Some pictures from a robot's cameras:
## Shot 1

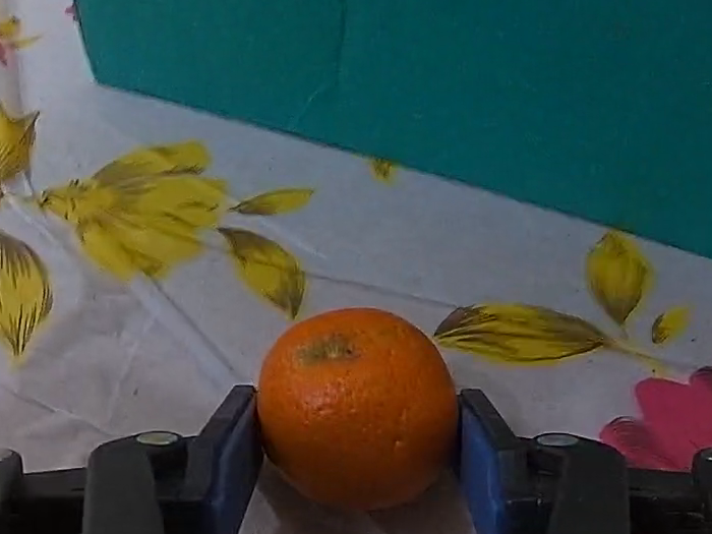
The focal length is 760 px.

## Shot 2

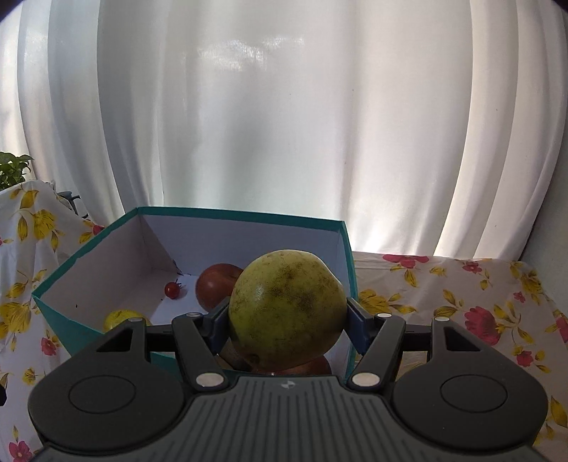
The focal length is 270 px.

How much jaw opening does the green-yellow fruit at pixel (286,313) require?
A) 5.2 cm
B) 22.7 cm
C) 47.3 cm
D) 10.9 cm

A

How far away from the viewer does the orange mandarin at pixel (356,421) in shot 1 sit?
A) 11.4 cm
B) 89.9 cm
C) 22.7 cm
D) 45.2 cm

A

